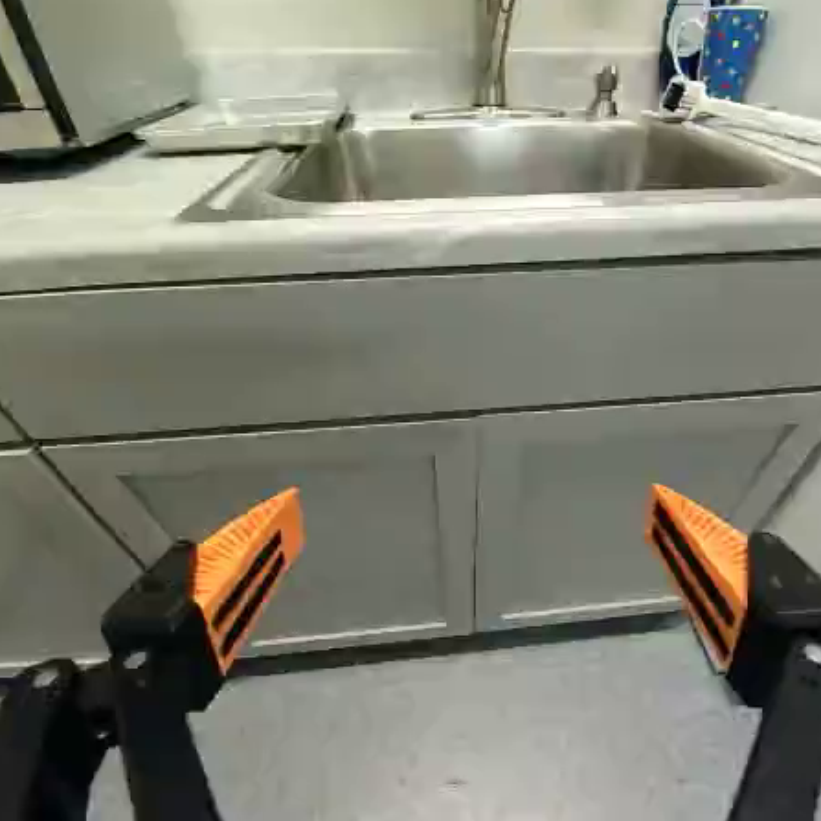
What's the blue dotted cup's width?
8.2 centimeters

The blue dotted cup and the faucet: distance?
35.1 centimeters

